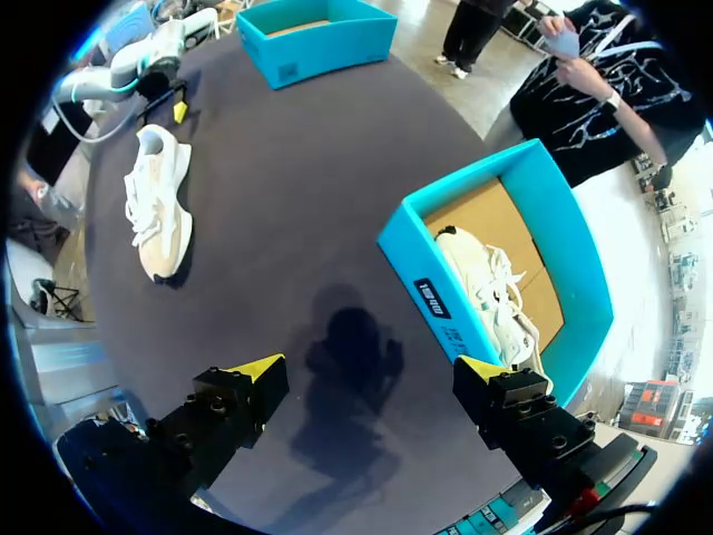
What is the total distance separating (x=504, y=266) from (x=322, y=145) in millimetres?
348

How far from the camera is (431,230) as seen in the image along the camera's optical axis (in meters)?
0.361

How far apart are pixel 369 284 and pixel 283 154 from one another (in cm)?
26.5

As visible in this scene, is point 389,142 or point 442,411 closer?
point 442,411

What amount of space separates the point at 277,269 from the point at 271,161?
189mm

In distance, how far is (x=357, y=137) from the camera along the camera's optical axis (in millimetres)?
368

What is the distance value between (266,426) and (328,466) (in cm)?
12.5

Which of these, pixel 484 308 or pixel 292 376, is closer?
pixel 484 308

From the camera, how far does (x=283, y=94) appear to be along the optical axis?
1.179 ft

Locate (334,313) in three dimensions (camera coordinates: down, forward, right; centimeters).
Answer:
(5.6, 32.7, -5.3)

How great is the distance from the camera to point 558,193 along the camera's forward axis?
0.287m

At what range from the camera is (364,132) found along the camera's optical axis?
37.1 centimetres

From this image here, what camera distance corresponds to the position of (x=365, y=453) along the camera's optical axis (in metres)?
0.306

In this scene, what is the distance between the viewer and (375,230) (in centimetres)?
35.1

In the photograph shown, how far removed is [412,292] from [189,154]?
0.494 meters

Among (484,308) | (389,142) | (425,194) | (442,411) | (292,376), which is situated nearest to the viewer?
(425,194)

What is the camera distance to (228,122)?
1.098 ft

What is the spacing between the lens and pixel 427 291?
0.904ft

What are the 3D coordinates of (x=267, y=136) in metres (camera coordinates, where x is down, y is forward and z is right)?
(-0.250, 0.343, -0.190)

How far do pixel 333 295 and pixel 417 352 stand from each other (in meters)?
0.152

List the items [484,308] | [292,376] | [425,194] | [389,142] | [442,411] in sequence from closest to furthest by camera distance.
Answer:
[425,194], [484,308], [292,376], [442,411], [389,142]

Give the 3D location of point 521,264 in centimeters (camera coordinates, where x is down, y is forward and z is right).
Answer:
(-1.8, 38.1, 28.4)

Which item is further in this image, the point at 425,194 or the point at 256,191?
the point at 256,191
